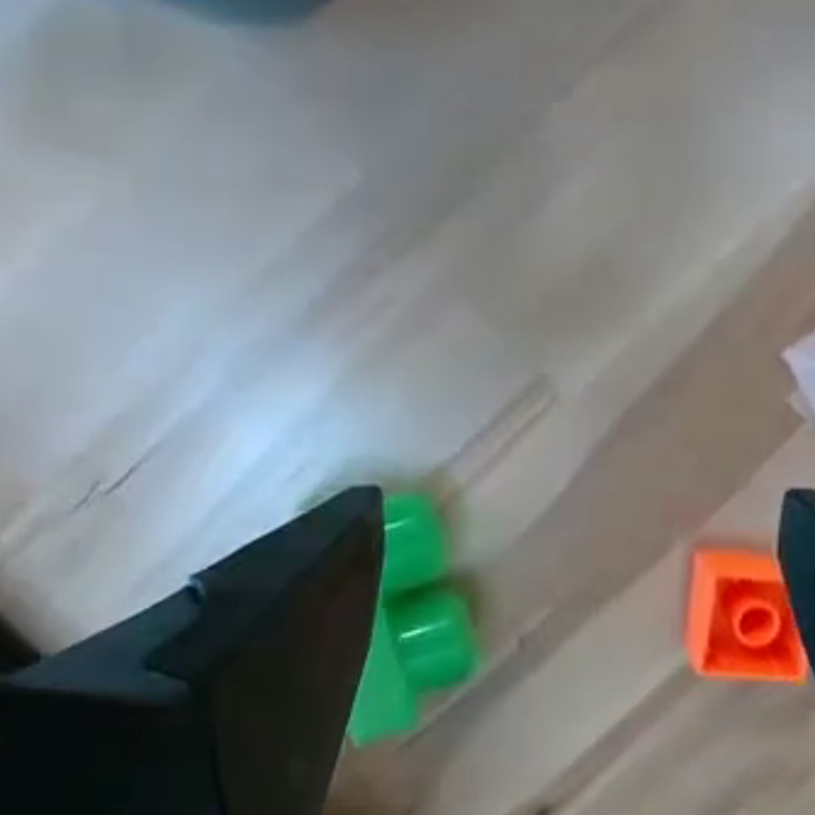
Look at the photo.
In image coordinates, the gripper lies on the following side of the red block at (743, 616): left.
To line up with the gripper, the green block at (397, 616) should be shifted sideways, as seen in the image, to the right.
